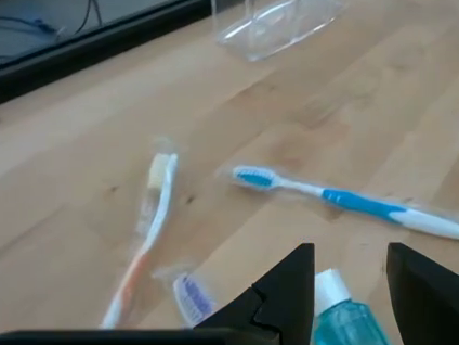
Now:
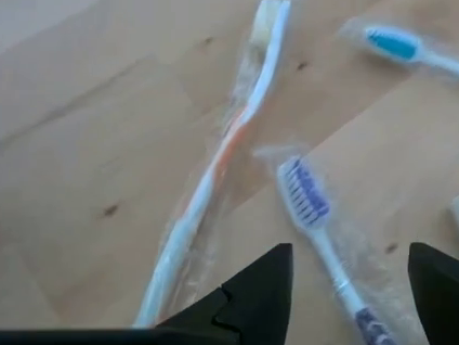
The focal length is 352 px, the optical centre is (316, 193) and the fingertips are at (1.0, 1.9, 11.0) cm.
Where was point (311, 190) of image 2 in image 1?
[197, 298]
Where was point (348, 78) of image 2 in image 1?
[225, 206]
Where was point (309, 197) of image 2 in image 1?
[196, 304]
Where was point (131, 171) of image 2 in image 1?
[50, 305]
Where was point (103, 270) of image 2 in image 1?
out of view
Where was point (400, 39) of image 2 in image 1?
[259, 174]
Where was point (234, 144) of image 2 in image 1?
[138, 270]
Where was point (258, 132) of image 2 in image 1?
[157, 258]
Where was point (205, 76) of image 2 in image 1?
[111, 218]
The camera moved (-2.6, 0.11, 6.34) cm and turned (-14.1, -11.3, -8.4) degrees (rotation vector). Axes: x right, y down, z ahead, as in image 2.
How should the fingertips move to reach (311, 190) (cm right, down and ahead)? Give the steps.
Same point in image 1: (197, 298)
Lens distortion: small
Corrected for the turn = (197, 298) rotated by (14.1, 11.3, 8.4) degrees = (267, 194)
Shift in x = 267 - 311 = -44 px
Pixels from centre = 267 - 316 = -49 px
Depth = (focal length * move right - pixels from centre * move ahead) / shift = (352 * (-2.6) - (-49) * 6.34) / (-44) = (-915.2 - (-310.66)) / (-44) = -604.54 / (-44) = 13.7 cm
Right of the camera = (x - centre x) * depth / focal length = (311 - 316) * 13.7 / 352 = -0.2 cm
Down from the camera = (y - centre y) * depth / focal length = (190 - 193) * 13.7 / 352 = -0.1 cm
Offset = (right, down, depth) - fingertips = (-0.2, -0.1, 13.7) - (1.0, 1.9, 11.0) = (-1.2, -2.0, 2.7) cm
Between the fingers? no
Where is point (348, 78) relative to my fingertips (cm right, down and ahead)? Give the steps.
Same point in image 1: (225, 206)
Lens distortion: small
Corrected for the turn = (225, 206) rotated by (14.1, 11.3, 8.4) degrees = (301, 111)
Shift in x = 301 - 348 = -47 px
Pixels from centre = 301 - 316 = -15 px
Depth = (focal length * move right - pixels from centre * move ahead) / shift = (352 * (-2.6) - (-15) * 6.34) / (-47) = (-915.2 - (-95.1)) / (-47) = -820.1 / (-47) = 17.4 cm
Right of the camera = (x - centre x) * depth / focal length = (348 - 316) * 17.4 / 352 = 1.6 cm
Down from the camera = (y - centre y) * depth / focal length = (78 - 193) * 17.4 / 352 = -5.7 cm
Offset = (right, down, depth) - fingertips = (1.6, -5.7, 17.4) - (1.0, 1.9, 11.0) = (0.6, -7.6, 6.4) cm
Between the fingers? no
